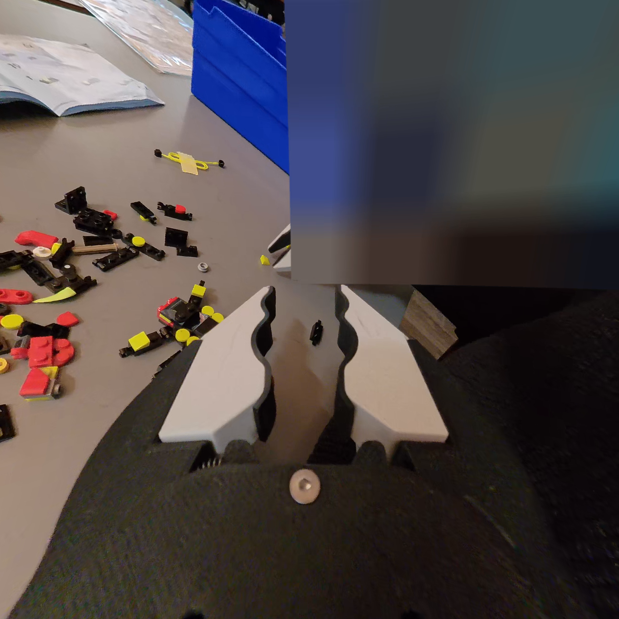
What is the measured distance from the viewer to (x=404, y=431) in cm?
6.4

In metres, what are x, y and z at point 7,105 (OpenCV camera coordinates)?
(-0.242, -0.164, 0.208)

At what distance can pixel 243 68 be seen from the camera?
0.320m

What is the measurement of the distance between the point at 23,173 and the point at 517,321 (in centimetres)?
46.8

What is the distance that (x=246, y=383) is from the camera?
3.00 inches

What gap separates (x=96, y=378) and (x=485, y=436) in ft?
0.582

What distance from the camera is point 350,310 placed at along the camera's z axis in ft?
0.356

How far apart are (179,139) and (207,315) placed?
0.251m

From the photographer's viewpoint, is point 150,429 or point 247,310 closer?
point 150,429

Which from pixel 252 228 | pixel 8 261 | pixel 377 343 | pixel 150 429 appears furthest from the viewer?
pixel 252 228

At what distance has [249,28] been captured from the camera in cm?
39.2

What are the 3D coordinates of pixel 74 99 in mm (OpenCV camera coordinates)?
(-216, -193, 239)

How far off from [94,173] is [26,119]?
6.7cm

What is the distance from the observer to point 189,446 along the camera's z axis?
0.060 meters

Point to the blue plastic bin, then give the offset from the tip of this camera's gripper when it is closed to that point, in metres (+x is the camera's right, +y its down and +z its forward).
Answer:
(239, 80), offset (-0.089, -0.278, 0.179)

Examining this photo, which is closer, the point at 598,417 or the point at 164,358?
the point at 598,417

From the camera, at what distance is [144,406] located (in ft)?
0.228

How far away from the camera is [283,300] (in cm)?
24.3
